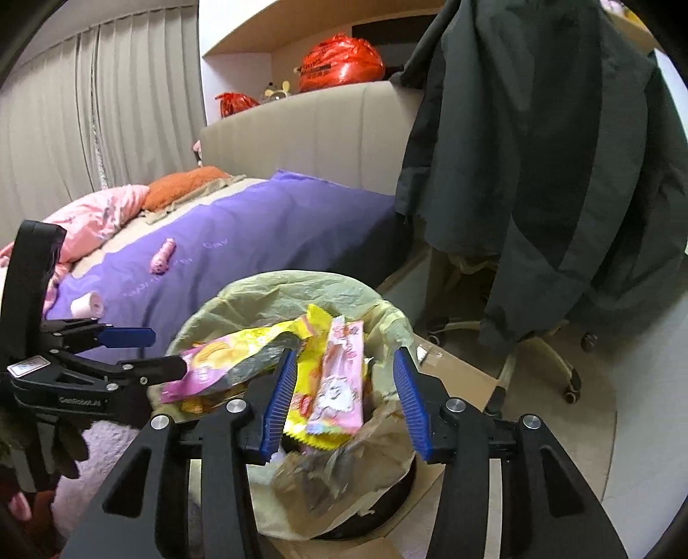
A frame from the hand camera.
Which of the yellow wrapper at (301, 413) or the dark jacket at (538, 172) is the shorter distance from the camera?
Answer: the yellow wrapper
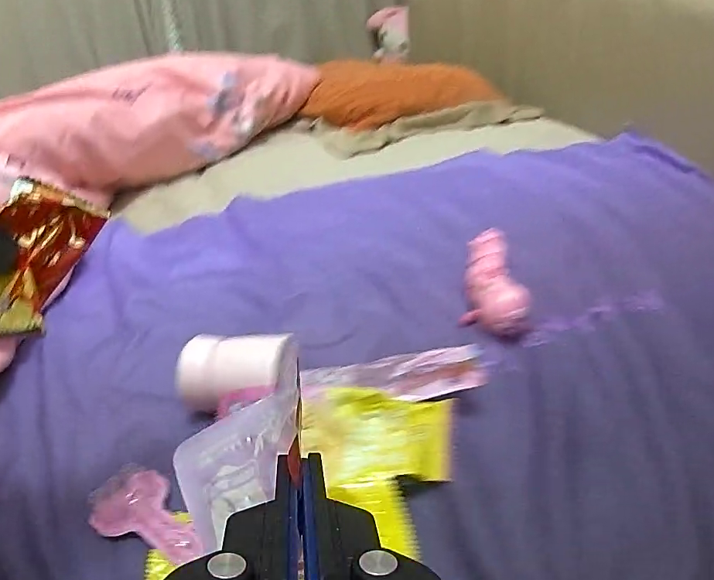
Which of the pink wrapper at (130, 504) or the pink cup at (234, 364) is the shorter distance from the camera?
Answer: the pink wrapper
